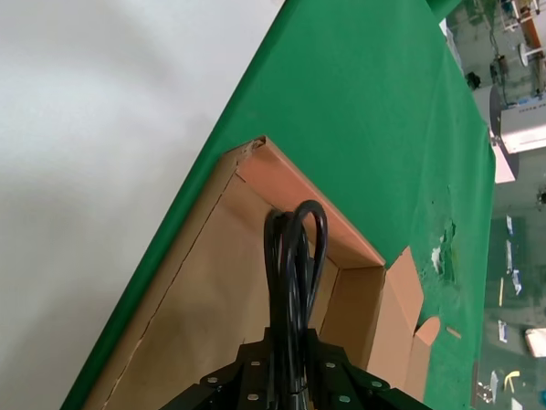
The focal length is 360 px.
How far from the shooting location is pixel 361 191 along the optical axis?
1.372 feet

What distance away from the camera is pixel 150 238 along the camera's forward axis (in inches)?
9.03

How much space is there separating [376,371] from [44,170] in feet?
0.98

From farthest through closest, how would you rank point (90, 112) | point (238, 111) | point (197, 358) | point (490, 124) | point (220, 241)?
1. point (490, 124)
2. point (238, 111)
3. point (220, 241)
4. point (197, 358)
5. point (90, 112)

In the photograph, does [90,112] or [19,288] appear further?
[90,112]

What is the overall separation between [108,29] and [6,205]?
12.7cm

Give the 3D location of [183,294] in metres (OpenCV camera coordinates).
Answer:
(-0.061, 0.061, 0.244)

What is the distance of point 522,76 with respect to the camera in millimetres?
4734

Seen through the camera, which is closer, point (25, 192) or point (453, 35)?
point (25, 192)

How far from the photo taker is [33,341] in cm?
17.8

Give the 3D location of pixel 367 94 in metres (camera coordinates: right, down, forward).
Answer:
(0.121, -0.142, 0.459)

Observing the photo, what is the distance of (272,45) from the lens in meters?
0.34

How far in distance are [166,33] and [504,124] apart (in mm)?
3008

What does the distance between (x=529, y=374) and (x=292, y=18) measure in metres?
4.08

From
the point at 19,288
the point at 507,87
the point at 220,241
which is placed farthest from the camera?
the point at 507,87

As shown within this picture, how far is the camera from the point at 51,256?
189mm

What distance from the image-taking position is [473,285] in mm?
619

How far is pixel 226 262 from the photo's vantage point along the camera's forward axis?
0.892 feet

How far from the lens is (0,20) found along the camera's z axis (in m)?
0.19

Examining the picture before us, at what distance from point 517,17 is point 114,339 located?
5787mm

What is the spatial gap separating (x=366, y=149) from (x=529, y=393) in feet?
12.69

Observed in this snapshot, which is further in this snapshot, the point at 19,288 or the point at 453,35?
the point at 453,35

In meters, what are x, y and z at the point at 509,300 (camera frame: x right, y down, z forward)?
(2.097, 0.852, 3.140)
